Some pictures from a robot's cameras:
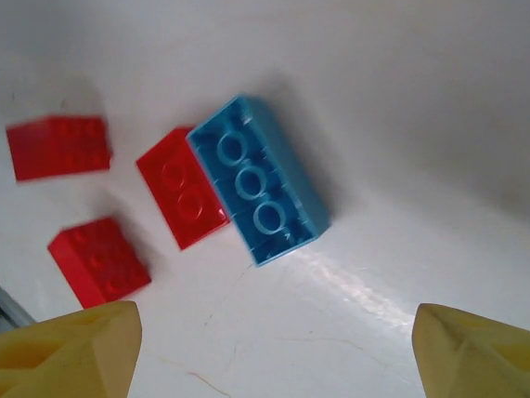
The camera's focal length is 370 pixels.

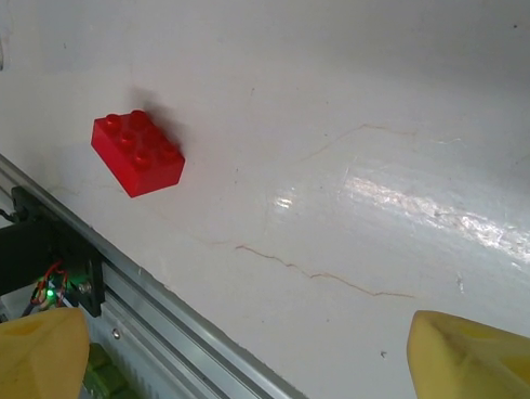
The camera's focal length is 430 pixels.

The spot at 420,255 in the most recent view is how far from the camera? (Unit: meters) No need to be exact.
Roughly 0.15 m.
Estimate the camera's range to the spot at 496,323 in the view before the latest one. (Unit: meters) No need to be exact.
Roughly 0.08 m.
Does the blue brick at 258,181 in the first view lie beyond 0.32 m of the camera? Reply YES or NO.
NO.
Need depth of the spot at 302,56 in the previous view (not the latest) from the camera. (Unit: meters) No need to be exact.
Roughly 0.15 m.
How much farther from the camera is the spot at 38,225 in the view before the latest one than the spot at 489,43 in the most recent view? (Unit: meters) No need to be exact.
0.13 m.
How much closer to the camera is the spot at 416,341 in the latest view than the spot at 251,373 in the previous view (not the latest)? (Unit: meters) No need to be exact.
0.10 m.
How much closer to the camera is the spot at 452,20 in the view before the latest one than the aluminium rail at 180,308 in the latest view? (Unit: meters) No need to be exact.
0.17 m.
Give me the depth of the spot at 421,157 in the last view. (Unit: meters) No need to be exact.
Roughly 0.14 m.
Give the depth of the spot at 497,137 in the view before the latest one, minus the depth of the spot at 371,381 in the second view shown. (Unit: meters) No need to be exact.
-0.06 m.
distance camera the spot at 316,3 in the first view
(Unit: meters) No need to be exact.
Roughly 0.14 m.
